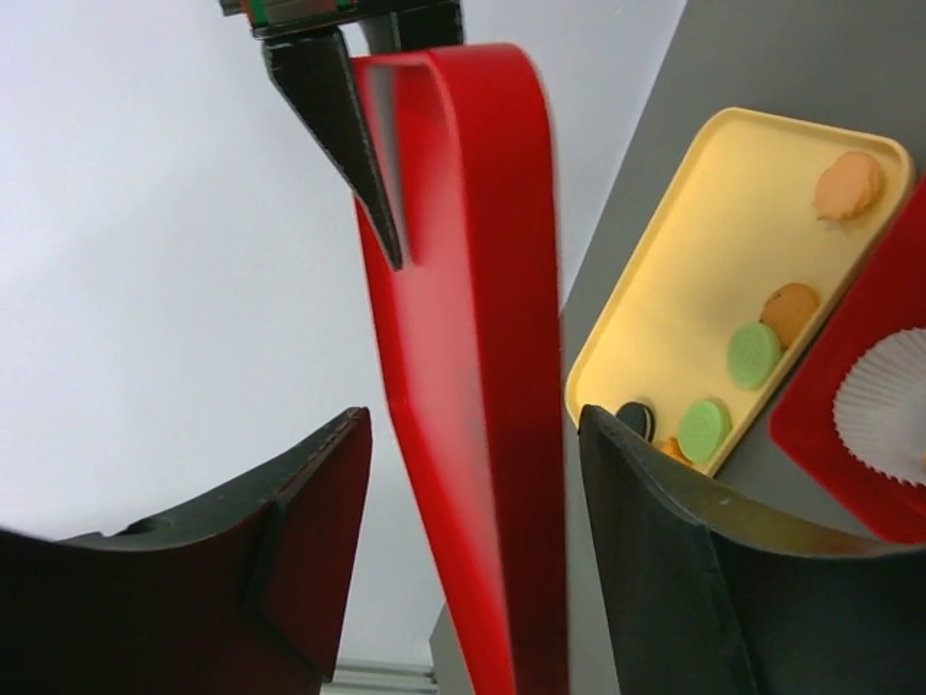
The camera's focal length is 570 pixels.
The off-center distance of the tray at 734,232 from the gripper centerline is 7.8 inches right.
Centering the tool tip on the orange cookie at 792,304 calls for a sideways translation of 7.9 inches right.
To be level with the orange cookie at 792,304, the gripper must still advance 6.7 inches.
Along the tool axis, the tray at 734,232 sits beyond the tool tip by 10.5 inches.
